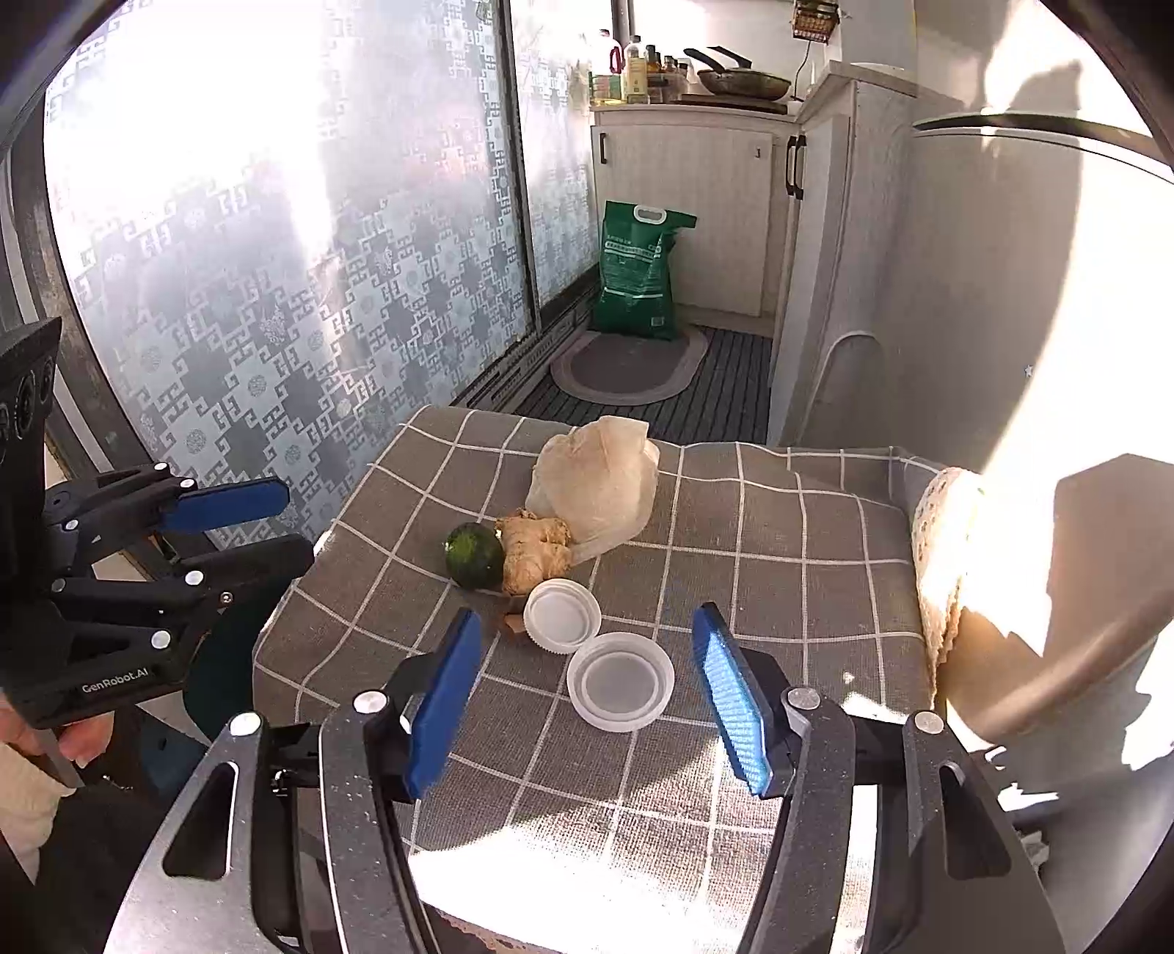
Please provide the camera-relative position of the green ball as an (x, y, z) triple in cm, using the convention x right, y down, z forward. (-4.8, 2.7, 18.9)
